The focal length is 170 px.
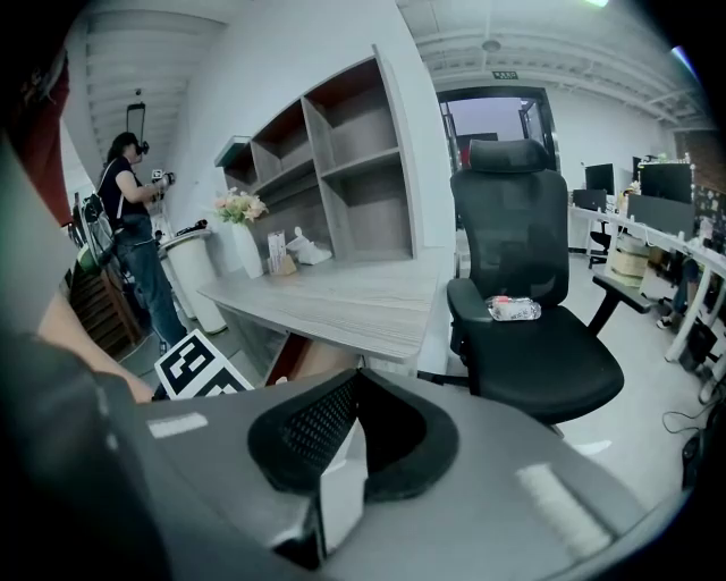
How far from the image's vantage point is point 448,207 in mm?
443

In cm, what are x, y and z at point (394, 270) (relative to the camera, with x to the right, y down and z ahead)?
(7.7, -3.4, 38.3)

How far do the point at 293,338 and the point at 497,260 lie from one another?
2.490ft

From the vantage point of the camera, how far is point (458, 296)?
38.7cm

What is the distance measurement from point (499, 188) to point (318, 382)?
2.753ft

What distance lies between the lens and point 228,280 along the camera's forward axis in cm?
65.4

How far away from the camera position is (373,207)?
542 mm

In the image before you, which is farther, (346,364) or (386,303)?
(346,364)

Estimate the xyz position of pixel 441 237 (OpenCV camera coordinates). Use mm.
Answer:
(252, -148, 491)

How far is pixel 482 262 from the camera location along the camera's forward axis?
59.9 cm

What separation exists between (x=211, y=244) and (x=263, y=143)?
136.2 centimetres

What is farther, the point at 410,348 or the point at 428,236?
the point at 428,236

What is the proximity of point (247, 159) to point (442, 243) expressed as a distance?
95.0cm

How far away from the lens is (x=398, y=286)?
0.306m

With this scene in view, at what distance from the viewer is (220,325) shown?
108.1cm

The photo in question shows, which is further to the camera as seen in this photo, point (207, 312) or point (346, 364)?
point (207, 312)

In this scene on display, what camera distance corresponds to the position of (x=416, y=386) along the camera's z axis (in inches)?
3.19

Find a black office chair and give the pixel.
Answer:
(534, 339)
